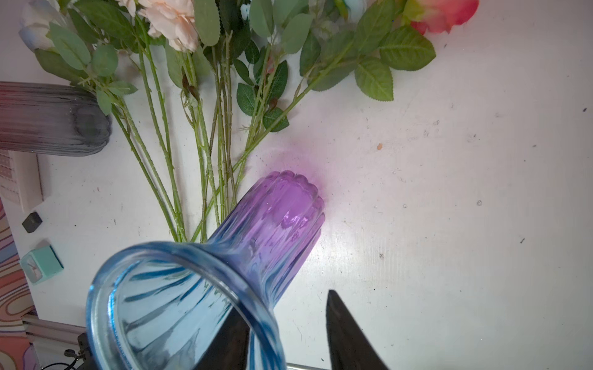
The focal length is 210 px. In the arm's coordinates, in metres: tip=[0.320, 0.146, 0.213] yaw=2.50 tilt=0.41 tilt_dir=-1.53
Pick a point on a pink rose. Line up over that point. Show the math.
Pink rose: at (435, 16)
Where the gripper would land: (282, 302)
Offset right in the picture ≈ 0.104 m
Offset up in the picture ≈ 0.177 m
Picture right, in the arm's axes = (cos(yaw), sin(yaw)) = (cos(2.50), sin(2.50)) = (-0.801, 0.598)
Picture up, in the arm's axes = (-sin(yaw), cos(yaw)) = (-0.598, -0.801)
Move = offset right · picture right + offset up · picture up = 0.104 · (-0.801, 0.598) + 0.177 · (-0.598, -0.801) = (-0.189, -0.080) m
New position = tip + move = (0.320, 0.146) + (-0.189, -0.080) = (0.131, 0.066) m
Length of the move = √((-0.189)² + (-0.080)²) = 0.205 m
Lined up before the move (within 0.02 m)? 0.205 ≥ 0.02, so no
